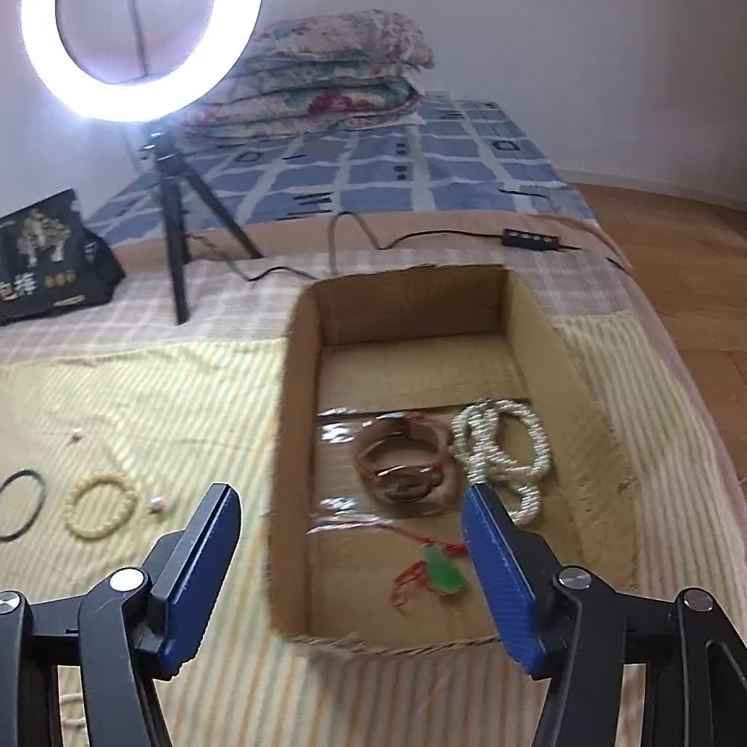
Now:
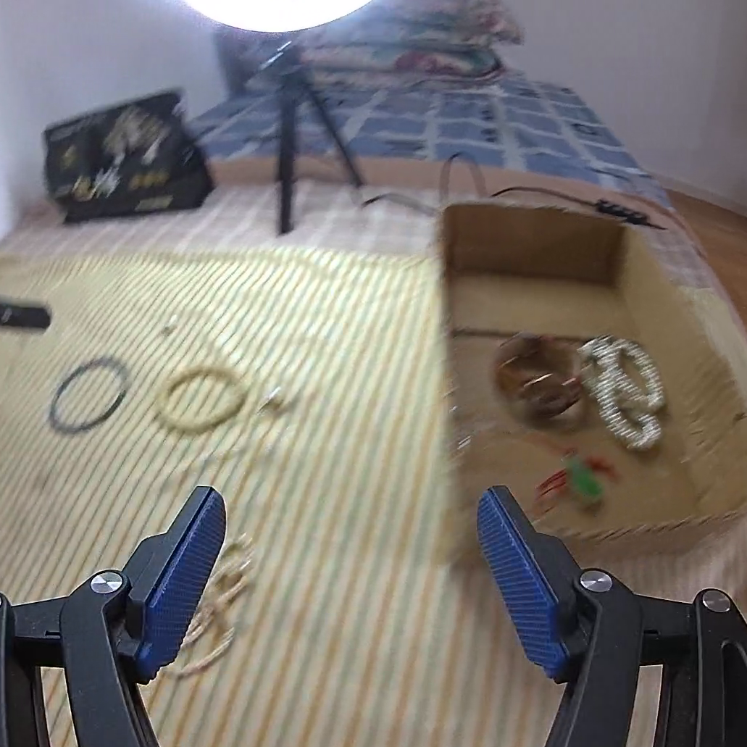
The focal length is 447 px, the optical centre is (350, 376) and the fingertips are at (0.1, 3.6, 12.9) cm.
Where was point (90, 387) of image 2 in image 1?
[16, 497]
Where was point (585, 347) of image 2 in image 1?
[460, 416]
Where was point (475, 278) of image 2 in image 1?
[350, 353]
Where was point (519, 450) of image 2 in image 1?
[376, 542]
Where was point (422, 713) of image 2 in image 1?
out of view
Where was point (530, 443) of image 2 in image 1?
[390, 532]
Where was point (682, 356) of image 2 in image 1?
[568, 415]
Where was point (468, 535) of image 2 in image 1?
[322, 629]
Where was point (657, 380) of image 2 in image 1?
[543, 442]
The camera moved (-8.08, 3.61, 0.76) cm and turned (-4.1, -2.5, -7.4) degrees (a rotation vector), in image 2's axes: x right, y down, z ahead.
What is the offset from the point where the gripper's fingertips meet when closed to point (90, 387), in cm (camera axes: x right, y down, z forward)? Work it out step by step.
Same point in image 1: (16, 497)
Lens distortion: too large to triangulate
Depth ≈ 30.1 cm
Right of the camera ≈ -20.0 cm
Down from the camera ≈ 0.9 cm
From the fingertips = (right, down, depth) - fingertips = (-20.0, 0.9, 30.1) - (0.1, 3.6, 12.9) = (-20.1, -2.7, 17.2) cm
Between the fingers? no
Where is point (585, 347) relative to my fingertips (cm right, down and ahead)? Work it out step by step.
Same point in image 1: (460, 416)
Lens distortion: too large to triangulate
Depth ≈ 28.3 cm
Right of the camera ≈ 16.5 cm
Down from the camera ≈ -2.0 cm
From the fingertips = (right, down, depth) - fingertips = (16.5, -2.0, 28.3) - (0.1, 3.6, 12.9) = (16.4, -5.6, 15.4) cm
Between the fingers? no
